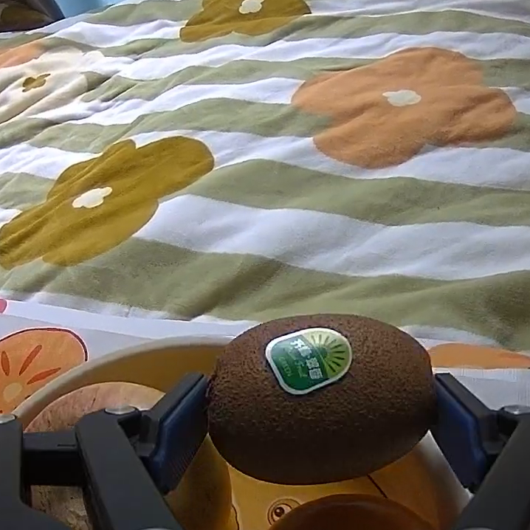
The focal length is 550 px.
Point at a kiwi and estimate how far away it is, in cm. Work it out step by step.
Position in the image: (366, 410)
Opposite edges: (208, 410), (433, 387)
Size in pixels = √((433 - 208)² + (410 - 387)²) = 226 px
Physical size ≈ 5.2 cm
Distance from the camera = focal length × physical size / size in pixels = 550 × 5.2 / 226 = 12.7 cm
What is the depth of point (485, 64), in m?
0.710
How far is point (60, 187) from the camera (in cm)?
69.6
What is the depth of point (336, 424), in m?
0.115
